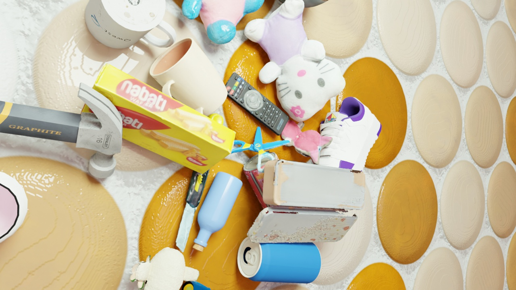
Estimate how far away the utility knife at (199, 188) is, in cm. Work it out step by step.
Edges: (217, 113), (179, 249)
Actual size across the line of sight ≈ 23.2 cm
Size in pixels = √((217 − 179)² + (249 − 113)²) = 141 px
Focal length ≈ 370 px
Depth = focal length × actual size ÷ size in pixels = 370 × 23.2 ÷ 141 = 60.9 cm
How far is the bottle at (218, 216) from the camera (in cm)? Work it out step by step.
Edges: (230, 174), (197, 250)
Actual size across the line of sight ≈ 13.7 cm
Size in pixels = √((230 − 197)² + (250 − 174)²) = 83 px
Depth = focal length × actual size ÷ size in pixels = 370 × 13.7 ÷ 83 = 61.1 cm
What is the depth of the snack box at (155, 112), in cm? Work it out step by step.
Edges: (92, 87), (230, 151)
Actual size across the line of sight ≈ 21.7 cm
Size in pixels = √((230 − 92)² + (151 − 87)²) = 152 px
Depth = focal length × actual size ÷ size in pixels = 370 × 21.7 ÷ 152 = 52.8 cm
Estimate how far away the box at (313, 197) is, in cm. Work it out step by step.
Edges: (262, 200), (365, 200)
Actual size across the line of sight ≈ 17.7 cm
Size in pixels = 365 − 262 = 103 px
Depth = focal length × actual size ÷ size in pixels = 370 × 17.7 ÷ 103 = 63.6 cm
